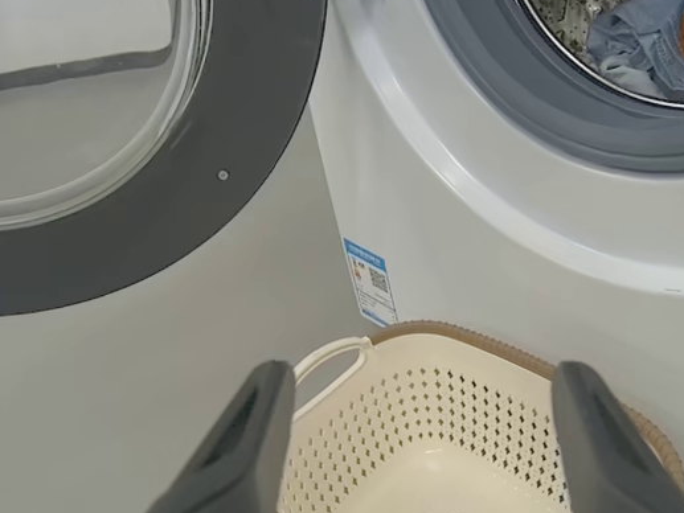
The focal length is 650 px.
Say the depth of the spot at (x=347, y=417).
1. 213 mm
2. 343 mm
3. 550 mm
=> 3.
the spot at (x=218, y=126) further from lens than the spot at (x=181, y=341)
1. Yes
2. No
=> 2.
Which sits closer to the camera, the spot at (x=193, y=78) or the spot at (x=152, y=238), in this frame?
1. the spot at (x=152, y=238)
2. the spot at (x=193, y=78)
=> 2.
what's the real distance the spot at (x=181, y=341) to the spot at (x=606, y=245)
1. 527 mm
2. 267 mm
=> 1.
